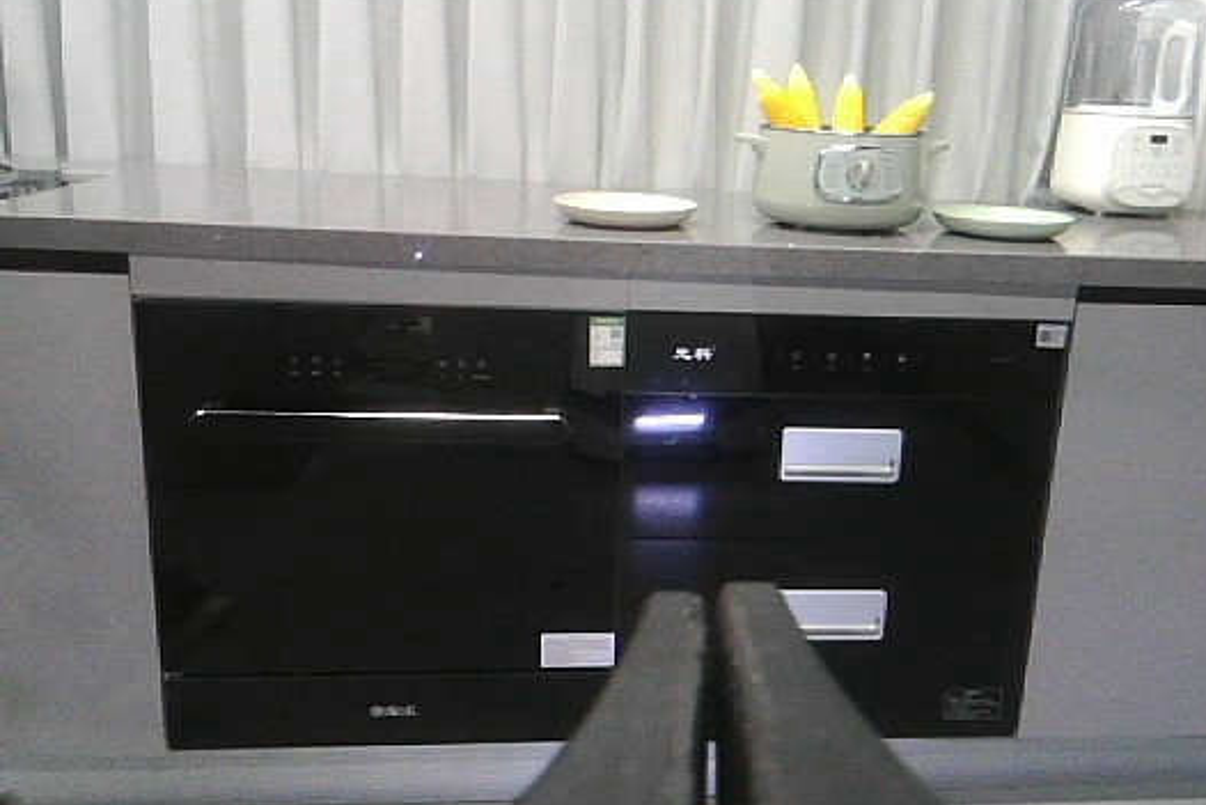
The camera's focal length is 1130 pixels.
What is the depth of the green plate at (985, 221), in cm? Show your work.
Actual size ≈ 18.2 cm
Opposite edges: (933, 217), (1068, 228)
Apparent size = sqrt((1068 - 933)^2 + (228 - 217)^2) = 135 px
Distance from the camera = focal length * actual size / apparent size = 1130 * 18.2 / 135 = 152.3 cm
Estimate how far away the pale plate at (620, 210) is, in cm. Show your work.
Actual size ≈ 17.5 cm
Opposite edges: (560, 210), (693, 210)
Apparent size = 693 - 560 = 133 px
Distance from the camera = focal length * actual size / apparent size = 1130 * 17.5 / 133 = 148.7 cm
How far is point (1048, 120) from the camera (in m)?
2.047
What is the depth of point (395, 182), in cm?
185.2
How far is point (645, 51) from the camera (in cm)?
193.9
